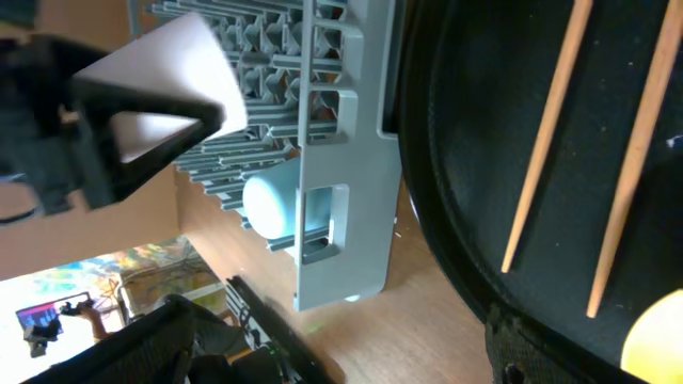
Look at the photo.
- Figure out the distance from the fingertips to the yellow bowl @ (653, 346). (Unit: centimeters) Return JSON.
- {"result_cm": 15.9}
